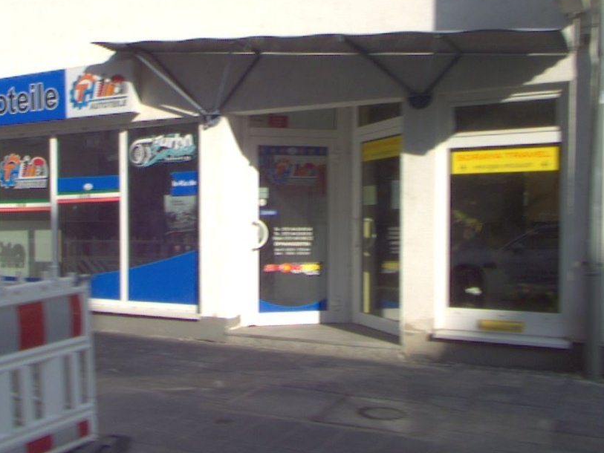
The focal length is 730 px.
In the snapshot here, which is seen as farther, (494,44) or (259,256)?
(259,256)

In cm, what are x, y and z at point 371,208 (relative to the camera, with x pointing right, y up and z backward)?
(81, 21, -914)

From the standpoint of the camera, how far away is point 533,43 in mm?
6561

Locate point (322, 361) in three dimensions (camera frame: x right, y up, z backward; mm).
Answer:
(178, -1278, -7301)

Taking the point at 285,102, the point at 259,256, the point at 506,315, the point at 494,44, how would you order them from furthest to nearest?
the point at 259,256 → the point at 285,102 → the point at 506,315 → the point at 494,44

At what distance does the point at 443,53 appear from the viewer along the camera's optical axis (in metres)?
7.25

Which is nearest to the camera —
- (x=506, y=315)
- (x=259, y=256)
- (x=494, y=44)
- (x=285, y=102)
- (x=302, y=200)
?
(x=494, y=44)

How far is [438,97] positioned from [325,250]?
9.72 feet

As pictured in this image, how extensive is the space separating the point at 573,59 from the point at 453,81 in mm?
1004

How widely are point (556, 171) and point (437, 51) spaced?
154 cm

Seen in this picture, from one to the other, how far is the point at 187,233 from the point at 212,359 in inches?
71.5

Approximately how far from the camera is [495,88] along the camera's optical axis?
7172 millimetres

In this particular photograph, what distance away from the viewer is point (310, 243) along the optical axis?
29.0ft

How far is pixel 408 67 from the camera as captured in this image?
7.43 m

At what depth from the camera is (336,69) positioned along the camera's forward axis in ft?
25.3

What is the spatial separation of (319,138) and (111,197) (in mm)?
2665

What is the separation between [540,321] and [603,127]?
1.73 meters

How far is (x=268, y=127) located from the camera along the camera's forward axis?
8.70 metres

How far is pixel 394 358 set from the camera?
24.4ft

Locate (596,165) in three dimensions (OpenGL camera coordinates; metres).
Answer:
(2.43, 0.49, -6.68)

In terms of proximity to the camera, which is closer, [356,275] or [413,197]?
[413,197]

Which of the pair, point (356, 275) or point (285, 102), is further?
point (356, 275)

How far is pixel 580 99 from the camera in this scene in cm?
688
